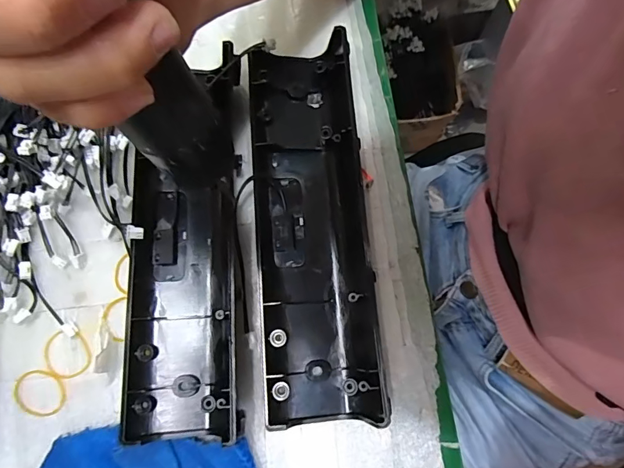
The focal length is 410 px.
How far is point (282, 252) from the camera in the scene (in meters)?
0.266

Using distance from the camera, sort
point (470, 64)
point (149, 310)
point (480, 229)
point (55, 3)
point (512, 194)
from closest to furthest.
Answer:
point (55, 3) < point (149, 310) < point (512, 194) < point (480, 229) < point (470, 64)

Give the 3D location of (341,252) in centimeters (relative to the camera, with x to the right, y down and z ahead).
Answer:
(1.9, 1.2, 27.1)

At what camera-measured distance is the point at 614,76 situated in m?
0.199

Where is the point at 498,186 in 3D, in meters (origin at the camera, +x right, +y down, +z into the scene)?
(0.142, -0.036, 0.311)

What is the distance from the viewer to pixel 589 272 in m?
0.229

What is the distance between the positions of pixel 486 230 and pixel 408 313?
149 millimetres

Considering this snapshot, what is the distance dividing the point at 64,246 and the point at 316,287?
0.169 m

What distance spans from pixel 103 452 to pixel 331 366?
0.141 m

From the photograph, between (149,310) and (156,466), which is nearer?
(156,466)

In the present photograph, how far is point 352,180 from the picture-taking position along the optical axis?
0.284m

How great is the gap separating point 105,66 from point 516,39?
0.854ft

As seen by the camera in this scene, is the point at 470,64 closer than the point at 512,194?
No

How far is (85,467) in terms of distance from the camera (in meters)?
0.233

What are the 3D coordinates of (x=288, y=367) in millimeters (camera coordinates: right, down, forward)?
(-14, 80, 245)

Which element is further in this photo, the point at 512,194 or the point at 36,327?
the point at 512,194

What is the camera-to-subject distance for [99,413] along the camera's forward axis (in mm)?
247

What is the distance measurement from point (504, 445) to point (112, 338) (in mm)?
376

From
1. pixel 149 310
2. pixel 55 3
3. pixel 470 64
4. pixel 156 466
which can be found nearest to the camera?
pixel 55 3

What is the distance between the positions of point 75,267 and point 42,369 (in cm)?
6.5

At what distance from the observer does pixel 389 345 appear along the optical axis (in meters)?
0.255

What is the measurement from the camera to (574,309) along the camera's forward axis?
24.7cm

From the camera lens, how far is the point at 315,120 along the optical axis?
294mm
